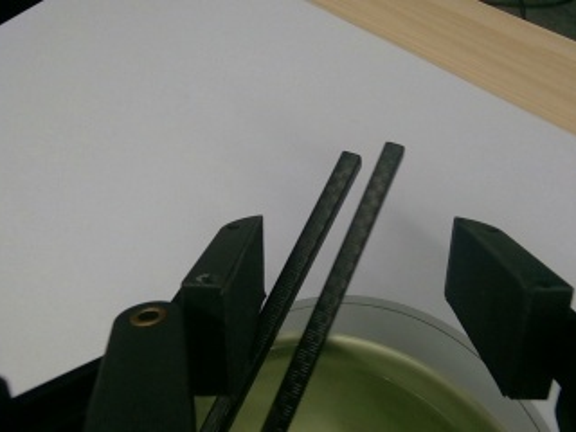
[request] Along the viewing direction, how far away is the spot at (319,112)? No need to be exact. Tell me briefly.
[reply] Roughly 228 mm.
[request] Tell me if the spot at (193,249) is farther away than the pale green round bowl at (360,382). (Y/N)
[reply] Y
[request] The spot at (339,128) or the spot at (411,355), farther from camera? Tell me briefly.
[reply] Probably the spot at (339,128).
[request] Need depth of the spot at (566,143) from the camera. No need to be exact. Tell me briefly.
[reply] The spot at (566,143) sits about 196 mm away.
